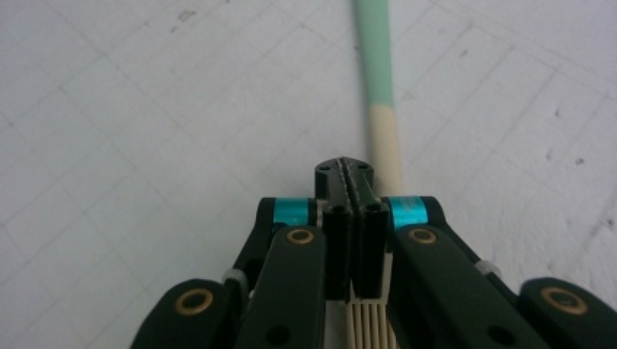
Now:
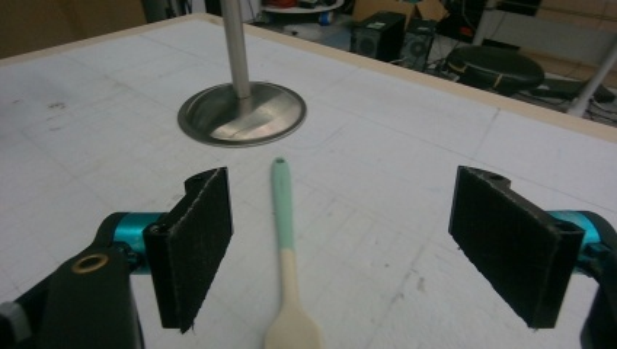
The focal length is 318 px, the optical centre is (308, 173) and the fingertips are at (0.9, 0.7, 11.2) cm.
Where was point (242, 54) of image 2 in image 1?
out of view
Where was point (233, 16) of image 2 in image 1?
out of view
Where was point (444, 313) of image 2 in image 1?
out of view
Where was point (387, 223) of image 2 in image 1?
[581, 76]
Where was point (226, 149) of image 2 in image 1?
out of view
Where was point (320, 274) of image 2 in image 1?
[448, 167]
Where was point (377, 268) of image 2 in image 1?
[560, 165]
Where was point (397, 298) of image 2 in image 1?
[602, 228]
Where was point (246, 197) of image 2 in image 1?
[306, 16]
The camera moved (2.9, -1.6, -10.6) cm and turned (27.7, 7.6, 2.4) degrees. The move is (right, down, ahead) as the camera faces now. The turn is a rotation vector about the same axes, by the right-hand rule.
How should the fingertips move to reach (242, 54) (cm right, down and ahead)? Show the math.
Same point in image 1: out of view, so can't triangulate
Estimated depth ≈ 32.7 cm
Right of the camera ≈ -6.9 cm
Down from the camera ≈ -12.4 cm
From the fingertips = (right, down, depth) − fingertips = (-6.9, -12.4, 32.7) − (0.9, 0.7, 11.2) = (-7.8, -13.1, 21.5) cm
Is that point where the fingertips would close? no
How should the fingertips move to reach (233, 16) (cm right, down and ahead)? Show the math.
Same point in image 1: out of view, so can't triangulate
Estimated depth ≈ 30.0 cm
Right of the camera ≈ -7.1 cm
Down from the camera ≈ -15.0 cm
From the fingertips = (right, down, depth) − fingertips = (-7.1, -15.0, 30.0) − (0.9, 0.7, 11.2) = (-8.0, -15.7, 18.8) cm
Is that point where the fingertips would close? no
